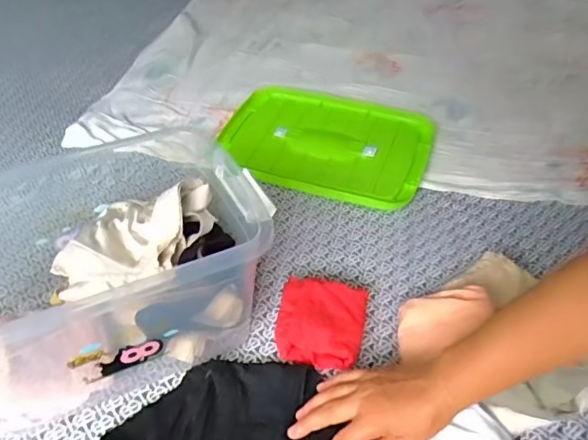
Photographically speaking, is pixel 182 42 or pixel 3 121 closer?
pixel 3 121

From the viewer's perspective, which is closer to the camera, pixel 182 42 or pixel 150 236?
pixel 150 236

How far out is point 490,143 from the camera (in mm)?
905

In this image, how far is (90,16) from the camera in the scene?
1.360 m

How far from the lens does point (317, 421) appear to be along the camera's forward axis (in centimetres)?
52.4

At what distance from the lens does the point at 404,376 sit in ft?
1.686

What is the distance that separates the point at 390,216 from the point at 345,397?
0.330m

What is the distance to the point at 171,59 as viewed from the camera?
3.580 ft

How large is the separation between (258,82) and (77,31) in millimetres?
563

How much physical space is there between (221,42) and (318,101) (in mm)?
308

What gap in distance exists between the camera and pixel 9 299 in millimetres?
668

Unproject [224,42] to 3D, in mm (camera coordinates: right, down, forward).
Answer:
(-148, -380, 1142)

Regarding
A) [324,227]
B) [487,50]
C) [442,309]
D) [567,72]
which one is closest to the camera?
[442,309]

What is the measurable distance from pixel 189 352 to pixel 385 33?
38.76 inches

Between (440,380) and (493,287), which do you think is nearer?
(440,380)

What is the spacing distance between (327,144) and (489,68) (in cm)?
44.4

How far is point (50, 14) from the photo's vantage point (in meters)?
1.332

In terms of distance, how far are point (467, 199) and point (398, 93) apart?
0.946 feet

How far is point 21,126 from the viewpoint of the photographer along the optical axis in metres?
0.972

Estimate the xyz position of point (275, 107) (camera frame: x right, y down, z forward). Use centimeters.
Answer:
(-3.3, -20.3, 96.5)

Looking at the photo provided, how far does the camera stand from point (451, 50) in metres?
1.295

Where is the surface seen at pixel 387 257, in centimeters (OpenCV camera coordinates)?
(12.6, 5.1, 72.6)

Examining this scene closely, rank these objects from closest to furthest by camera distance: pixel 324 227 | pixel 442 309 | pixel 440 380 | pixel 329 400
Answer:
pixel 440 380, pixel 329 400, pixel 442 309, pixel 324 227
